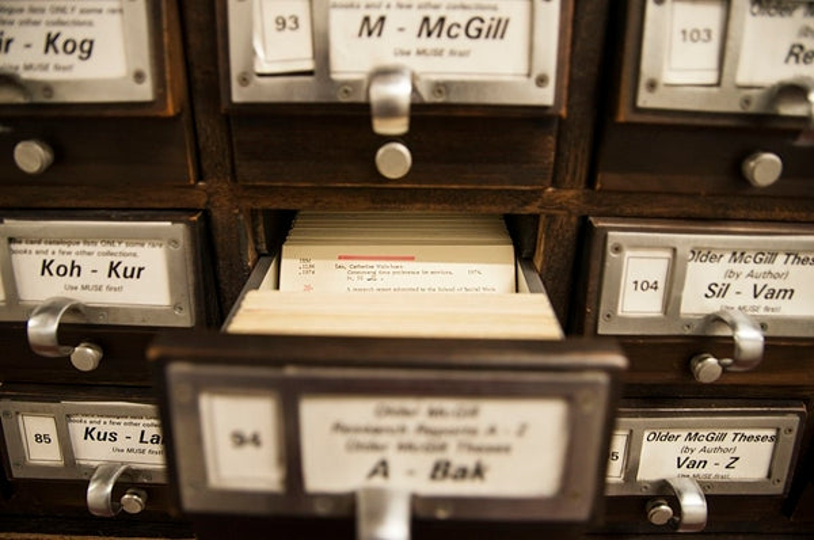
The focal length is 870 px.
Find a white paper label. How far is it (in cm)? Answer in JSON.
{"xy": [433, 445], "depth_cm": 25.8}
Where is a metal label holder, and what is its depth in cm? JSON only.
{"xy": [381, 380], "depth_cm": 24.7}
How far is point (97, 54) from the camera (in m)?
0.300
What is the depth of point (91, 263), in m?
0.333
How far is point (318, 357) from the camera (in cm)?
24.7
